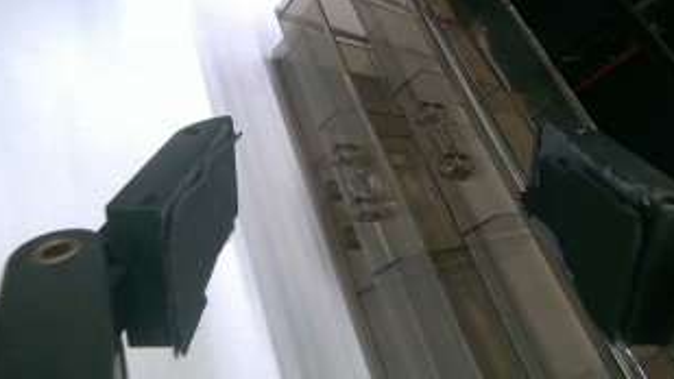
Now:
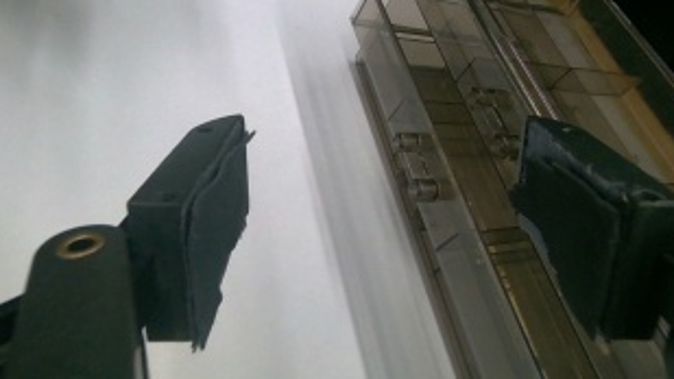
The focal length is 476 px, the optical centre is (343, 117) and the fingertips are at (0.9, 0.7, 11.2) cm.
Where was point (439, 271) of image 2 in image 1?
[368, 292]
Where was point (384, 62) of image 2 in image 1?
[312, 63]
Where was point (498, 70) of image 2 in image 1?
[447, 86]
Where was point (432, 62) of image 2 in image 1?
[360, 68]
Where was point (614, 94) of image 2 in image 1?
[524, 116]
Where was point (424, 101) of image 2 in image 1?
[366, 111]
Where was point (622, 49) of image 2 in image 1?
[530, 72]
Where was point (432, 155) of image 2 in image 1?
[374, 171]
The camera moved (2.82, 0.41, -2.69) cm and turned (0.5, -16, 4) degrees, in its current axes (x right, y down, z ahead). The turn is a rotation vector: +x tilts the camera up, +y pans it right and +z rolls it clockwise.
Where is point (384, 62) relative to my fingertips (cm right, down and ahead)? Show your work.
Same point in image 1: (312, 63)
Lens distortion: small
Corrected for the turn = (312, 63) rotated by (-0.5, 16, -4) degrees = (443, 64)
Disparity in x = 443 - 384 = 59 px
Pixels from centre = 443 - 343 = 100 px
Depth = (focal length · move right - pixels from centre · move ahead) / disparity = (476 · 2.82 - 100 · (-2.69)) / 59 = (1342.32 - (-269)) / 59 = 1611.32 / 59 = 27.3 cm
Right of the camera = (x - centre x) · depth / focal length = (384 - 343) · 27.3 / 476 = 2.4 cm
Down from the camera = (y - centre y) · depth / focal length = (62 - 117) · 27.3 / 476 = -3.2 cm
From the fingertips = (right, down, depth) - fingertips = (2.4, -3.2, 27.3) - (0.9, 0.7, 11.2) = (1.5, -3.9, 16.1) cm
If I closed now, would that point be between the fingertips? no
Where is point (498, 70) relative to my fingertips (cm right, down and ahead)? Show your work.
Same point in image 1: (447, 86)
Lens distortion: small
Corrected for the turn = (447, 86) rotated by (-0.5, 16, -4) degrees = (597, 74)
Disparity in x = 597 - 498 = 99 px
Pixels from centre = 597 - 343 = 254 px
Depth = (focal length · move right - pixels from centre · move ahead) / disparity = (476 · 2.82 - 254 · (-2.69)) / 99 = (1342.32 - (-683.26)) / 99 = 2025.58 / 99 = 20.5 cm
Right of the camera = (x - centre x) · depth / focal length = (498 - 343) · 20.5 / 476 = 6.7 cm
Down from the camera = (y - centre y) · depth / focal length = (70 - 117) · 20.5 / 476 = -2.0 cm
From the fingertips = (right, down, depth) - fingertips = (6.7, -2.0, 20.5) - (0.9, 0.7, 11.2) = (5.8, -2.7, 9.3) cm
If I closed now, would that point be between the fingertips? no
